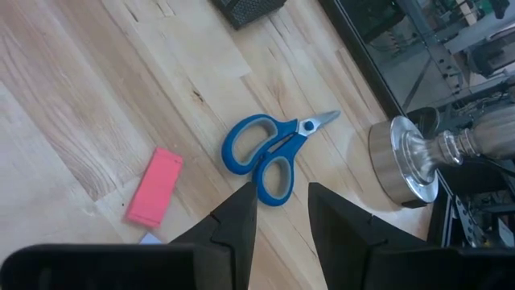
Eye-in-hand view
camera frame is x right, y forward, z up. where is the scissors, in centimeters?
(3.7, 25.7, 1.7)
Please state where the small pink eraser is relative to the camera as three numbers (x, y, z) in centimeters, using axes x right, y forward, z up.
(-6.4, 15.6, -3.2)
